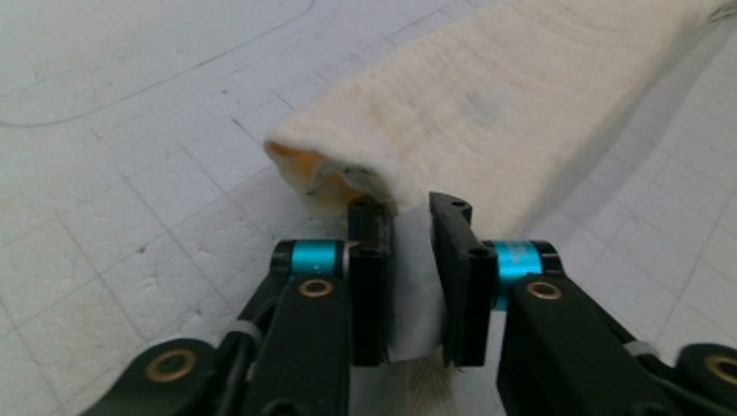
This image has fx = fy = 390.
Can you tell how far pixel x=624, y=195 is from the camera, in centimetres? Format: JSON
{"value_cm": 14.1}
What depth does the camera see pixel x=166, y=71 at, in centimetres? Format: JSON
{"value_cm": 14.9}
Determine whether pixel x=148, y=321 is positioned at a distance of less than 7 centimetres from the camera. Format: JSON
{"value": false}
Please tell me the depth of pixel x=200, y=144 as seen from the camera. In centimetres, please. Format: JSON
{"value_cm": 13.2}
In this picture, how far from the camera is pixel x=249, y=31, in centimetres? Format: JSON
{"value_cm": 16.7}
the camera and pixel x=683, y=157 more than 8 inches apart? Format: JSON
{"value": false}
